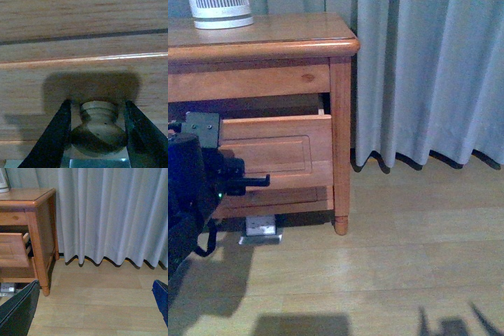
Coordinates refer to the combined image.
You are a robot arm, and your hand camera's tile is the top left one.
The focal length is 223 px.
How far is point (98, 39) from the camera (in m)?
0.074
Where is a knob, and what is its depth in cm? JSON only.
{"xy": [97, 133], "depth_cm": 8.7}
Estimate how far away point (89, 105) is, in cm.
9.9
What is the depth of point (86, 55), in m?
0.081
